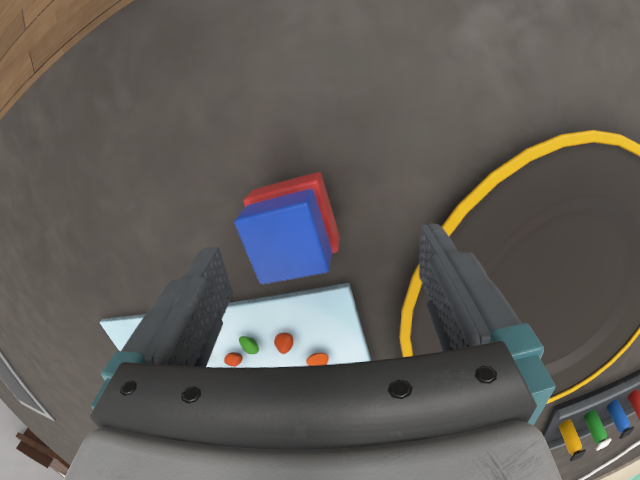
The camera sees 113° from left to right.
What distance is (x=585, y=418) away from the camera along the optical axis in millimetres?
314

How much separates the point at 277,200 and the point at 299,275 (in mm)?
45

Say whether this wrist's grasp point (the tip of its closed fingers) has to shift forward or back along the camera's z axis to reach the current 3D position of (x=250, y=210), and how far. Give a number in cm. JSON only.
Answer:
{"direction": "forward", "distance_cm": 2.9}

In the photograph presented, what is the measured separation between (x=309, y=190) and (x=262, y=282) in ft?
0.20

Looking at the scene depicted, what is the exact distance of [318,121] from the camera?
0.20 m

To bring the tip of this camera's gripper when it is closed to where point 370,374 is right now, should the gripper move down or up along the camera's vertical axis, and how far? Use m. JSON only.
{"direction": "down", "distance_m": 0.017}

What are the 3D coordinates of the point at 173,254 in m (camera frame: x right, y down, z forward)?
(-0.129, 0.013, 0.265)

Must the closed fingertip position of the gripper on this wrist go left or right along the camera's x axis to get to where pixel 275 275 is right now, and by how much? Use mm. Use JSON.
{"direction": "left", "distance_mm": 26}

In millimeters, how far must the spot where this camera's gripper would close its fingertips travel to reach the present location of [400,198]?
98

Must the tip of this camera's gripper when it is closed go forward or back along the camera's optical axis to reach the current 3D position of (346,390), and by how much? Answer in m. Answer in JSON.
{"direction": "back", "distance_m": 0.095}

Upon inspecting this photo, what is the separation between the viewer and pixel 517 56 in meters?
0.17

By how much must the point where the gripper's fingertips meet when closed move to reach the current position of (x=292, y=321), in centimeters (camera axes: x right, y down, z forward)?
(-2.4, 6.0, 12.0)

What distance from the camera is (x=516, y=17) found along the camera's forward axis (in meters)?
0.15

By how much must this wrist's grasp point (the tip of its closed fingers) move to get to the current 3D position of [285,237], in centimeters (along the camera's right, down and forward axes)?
(-1.9, -1.2, 2.3)

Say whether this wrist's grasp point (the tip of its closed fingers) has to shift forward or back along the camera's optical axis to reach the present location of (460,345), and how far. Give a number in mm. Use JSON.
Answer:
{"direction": "back", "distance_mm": 61}

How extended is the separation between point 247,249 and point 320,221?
45mm

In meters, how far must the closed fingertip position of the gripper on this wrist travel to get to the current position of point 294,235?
0.03

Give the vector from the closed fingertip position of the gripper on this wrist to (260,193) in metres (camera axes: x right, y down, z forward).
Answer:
(-0.038, -0.040, 0.047)

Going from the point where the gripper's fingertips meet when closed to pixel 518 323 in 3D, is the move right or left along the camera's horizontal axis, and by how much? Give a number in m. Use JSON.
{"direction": "right", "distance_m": 0.055}

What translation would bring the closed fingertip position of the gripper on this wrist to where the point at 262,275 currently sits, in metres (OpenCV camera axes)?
(-0.034, 0.011, 0.036)
